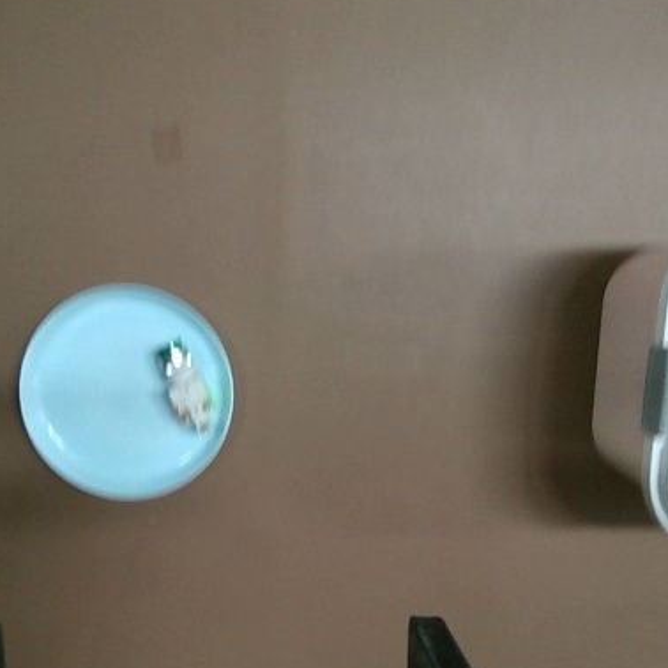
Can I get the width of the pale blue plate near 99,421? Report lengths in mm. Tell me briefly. I'd say 183mm.
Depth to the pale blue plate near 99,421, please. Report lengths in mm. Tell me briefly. 606mm or so.
